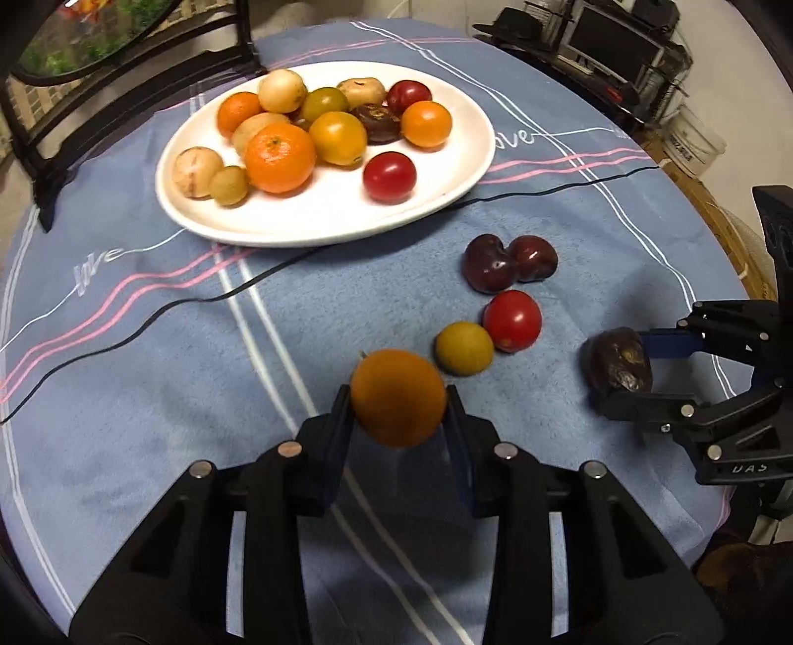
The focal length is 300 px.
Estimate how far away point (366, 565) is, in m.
0.102
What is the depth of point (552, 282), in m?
0.176
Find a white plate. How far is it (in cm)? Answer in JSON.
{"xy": [318, 223], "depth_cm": 16.9}
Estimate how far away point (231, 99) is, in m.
0.169
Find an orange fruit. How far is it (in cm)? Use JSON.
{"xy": [398, 396], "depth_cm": 10.0}
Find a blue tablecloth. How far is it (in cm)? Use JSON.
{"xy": [198, 372], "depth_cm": 13.0}
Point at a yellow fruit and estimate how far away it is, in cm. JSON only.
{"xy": [463, 347], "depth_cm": 13.4}
